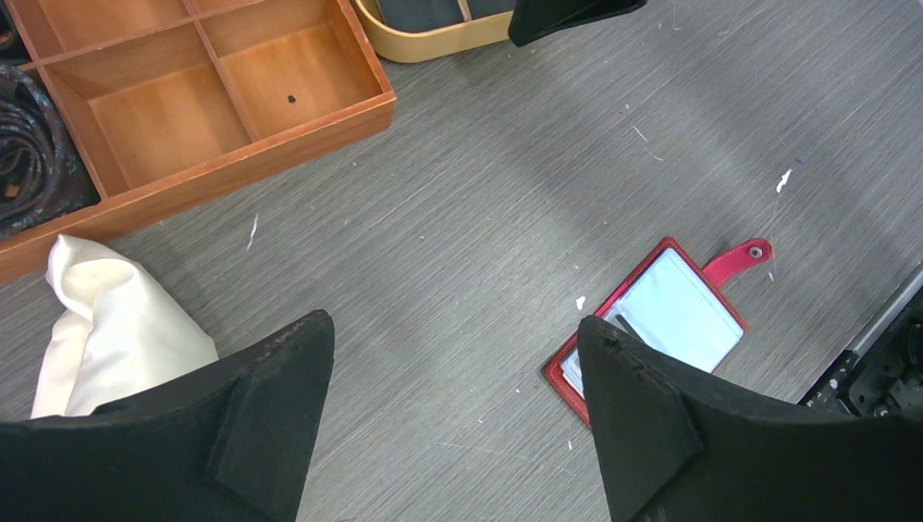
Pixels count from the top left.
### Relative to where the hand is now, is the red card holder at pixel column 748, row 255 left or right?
Should be right.

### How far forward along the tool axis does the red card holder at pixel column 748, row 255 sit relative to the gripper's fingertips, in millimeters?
Approx. 164 millimeters.

